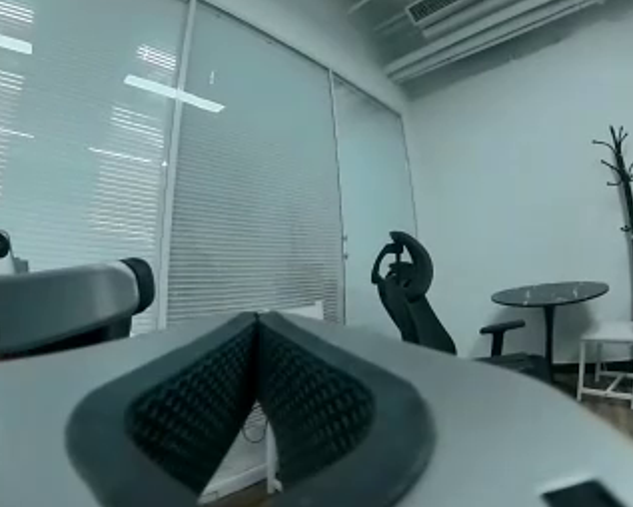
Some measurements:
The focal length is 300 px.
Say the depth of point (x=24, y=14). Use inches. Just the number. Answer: 20.6
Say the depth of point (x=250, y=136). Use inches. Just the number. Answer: 53.1
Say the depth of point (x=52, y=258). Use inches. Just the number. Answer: 29.7
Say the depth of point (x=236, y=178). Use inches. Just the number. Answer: 50.7
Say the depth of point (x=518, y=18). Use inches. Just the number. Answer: 72.1
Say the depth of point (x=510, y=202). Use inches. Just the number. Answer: 93.5
